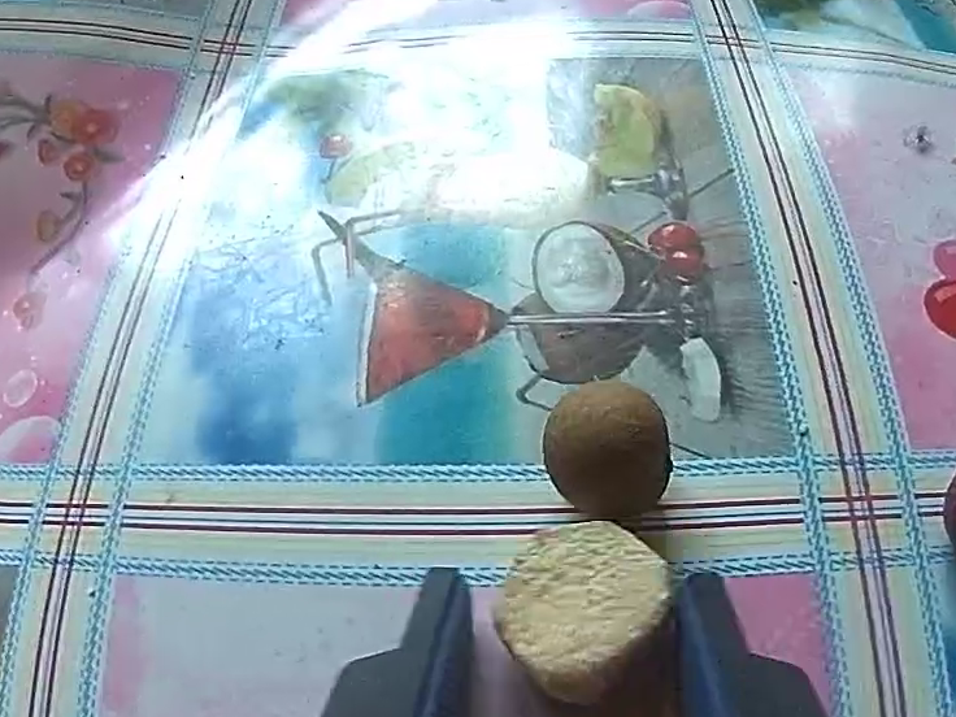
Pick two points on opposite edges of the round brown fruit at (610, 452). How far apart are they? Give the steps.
Actual size ≈ 2.0 cm
Edge pixels: (543, 452), (670, 452)
Apparent size = 670 - 543 = 127 px
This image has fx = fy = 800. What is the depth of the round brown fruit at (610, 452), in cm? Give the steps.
Distance = focal length * actual size / apparent size = 800 * 2.0 / 127 = 12.6 cm
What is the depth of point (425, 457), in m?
0.144
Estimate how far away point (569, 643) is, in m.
0.111
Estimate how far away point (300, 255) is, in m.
0.168
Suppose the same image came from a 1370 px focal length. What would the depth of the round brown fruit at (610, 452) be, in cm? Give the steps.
Distance = focal length * actual size / apparent size = 1370 * 2.0 / 127 = 21.6 cm
